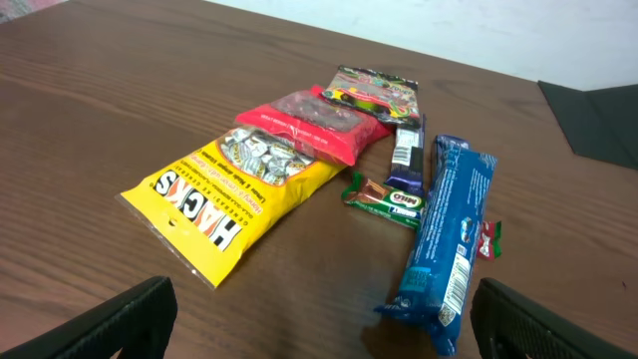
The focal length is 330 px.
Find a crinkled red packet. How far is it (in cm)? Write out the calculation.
Location: (488, 252)
Endpoints: (488, 222), (488, 259)
Size in the image = 259 - 222 = 37 px
Real size ~ 3.3 cm
Depth = focal length * real size / size in the image = 330 * 3.3 / 37 = 29.4 cm
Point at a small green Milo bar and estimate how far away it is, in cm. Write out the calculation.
Location: (371, 195)
Endpoints: (378, 214), (389, 186)
Size in the image = sqrt((389 - 378)**2 + (214 - 186)**2) = 30 px
Real size ~ 2.7 cm
Depth = focal length * real size / size in the image = 330 * 2.7 / 30 = 29.7 cm
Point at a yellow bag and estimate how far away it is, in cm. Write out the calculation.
Location: (217, 197)
Endpoints: (165, 243), (277, 139)
Size in the image = sqrt((277 - 165)**2 + (243 - 139)**2) = 153 px
Real size ~ 12.2 cm
Depth = focal length * real size / size in the image = 330 * 12.2 / 153 = 26.3 cm
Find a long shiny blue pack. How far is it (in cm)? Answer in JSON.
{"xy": [429, 303], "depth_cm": 20.0}
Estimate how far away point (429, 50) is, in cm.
58.0
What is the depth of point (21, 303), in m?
0.20
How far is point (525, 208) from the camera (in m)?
0.33
